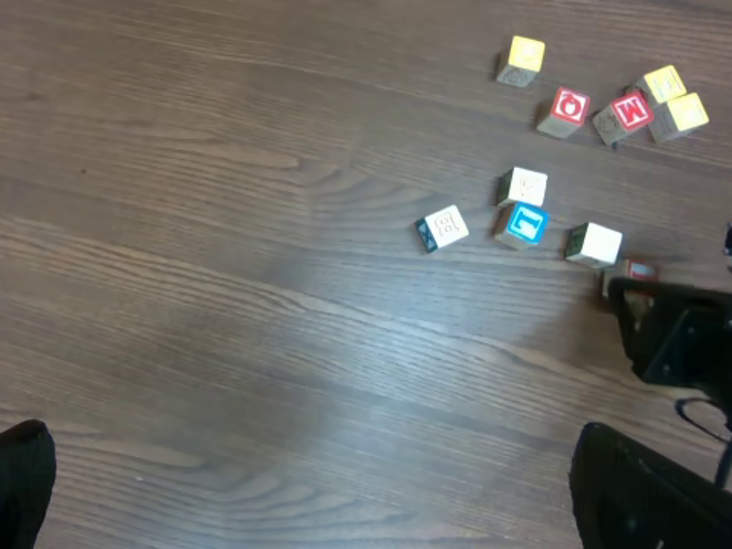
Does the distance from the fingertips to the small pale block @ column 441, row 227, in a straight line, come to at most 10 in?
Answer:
nope
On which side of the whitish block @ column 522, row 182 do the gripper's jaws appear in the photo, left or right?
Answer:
left
